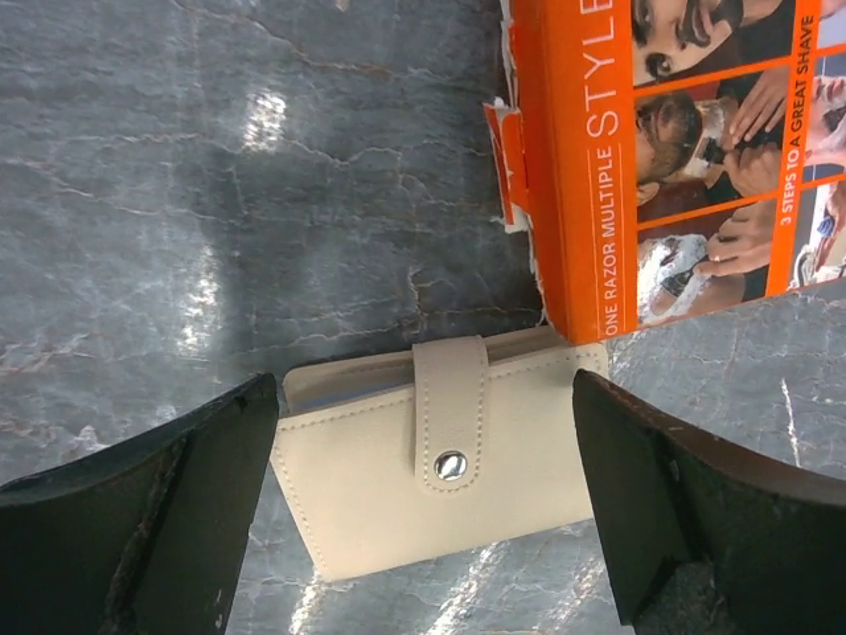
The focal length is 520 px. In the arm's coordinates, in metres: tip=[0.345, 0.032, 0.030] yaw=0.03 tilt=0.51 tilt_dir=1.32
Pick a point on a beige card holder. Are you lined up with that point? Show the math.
Beige card holder: pixel (454, 457)
Where the gripper would land: (423, 387)
Gap right in the image ≈ 0.008 m
Gap up in the image ≈ -0.022 m
Image right, in the arm's axes = (cos(yaw), sin(yaw)) = (cos(0.03), sin(0.03)) = (1.000, 0.030)
Image up, in the arm's axes = (-sin(yaw), cos(yaw)) = (-0.030, 1.000)
Move = gap right * image right + gap up * image up = 0.008 * (1.000, 0.030) + (-0.022) * (-0.030, 1.000) = (0.009, -0.022) m
Goal = tip + move = (0.345, 0.032) + (0.009, -0.022) = (0.354, 0.010) m
Distance to move = sqrt(0.009^2 + (-0.022)^2) = 0.024 m
Lined up (within 0.02 m)? 0.024 >= 0.02, so no
